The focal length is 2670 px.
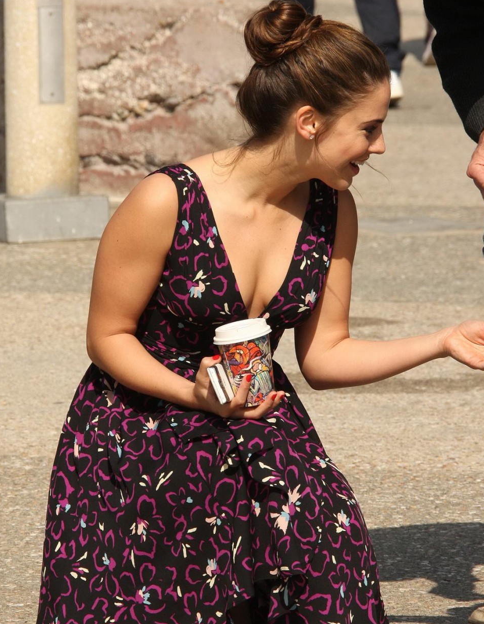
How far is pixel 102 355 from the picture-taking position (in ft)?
21.0

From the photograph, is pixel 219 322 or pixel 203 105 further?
pixel 203 105

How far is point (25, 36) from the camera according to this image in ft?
51.4

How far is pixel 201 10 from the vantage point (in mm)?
18026

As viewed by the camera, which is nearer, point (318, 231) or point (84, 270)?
point (318, 231)

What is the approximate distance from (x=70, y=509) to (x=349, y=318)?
259 inches

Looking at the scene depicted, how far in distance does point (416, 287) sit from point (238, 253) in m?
7.71

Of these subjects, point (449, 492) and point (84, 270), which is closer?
point (449, 492)

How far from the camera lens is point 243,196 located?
660cm

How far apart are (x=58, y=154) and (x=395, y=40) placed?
21.9 feet

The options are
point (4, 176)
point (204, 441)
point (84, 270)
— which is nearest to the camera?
point (204, 441)

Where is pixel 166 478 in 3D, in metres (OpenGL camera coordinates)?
(-0.17, -0.39, -6.17)

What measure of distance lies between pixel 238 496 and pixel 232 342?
0.49 m

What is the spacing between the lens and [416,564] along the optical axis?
24.9ft

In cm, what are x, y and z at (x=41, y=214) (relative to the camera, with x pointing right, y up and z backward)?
(-118, 58, -1578)

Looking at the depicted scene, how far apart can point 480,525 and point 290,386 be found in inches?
61.8

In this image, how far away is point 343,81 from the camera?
20.7 feet

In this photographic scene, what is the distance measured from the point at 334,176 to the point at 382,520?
79.6 inches

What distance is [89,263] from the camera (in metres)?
14.9

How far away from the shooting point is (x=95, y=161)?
1810 cm

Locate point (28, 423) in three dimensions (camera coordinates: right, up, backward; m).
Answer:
(-0.81, -0.42, -10.11)

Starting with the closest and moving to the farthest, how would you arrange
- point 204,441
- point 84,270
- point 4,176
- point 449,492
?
point 204,441 < point 449,492 < point 84,270 < point 4,176

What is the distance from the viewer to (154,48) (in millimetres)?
17979
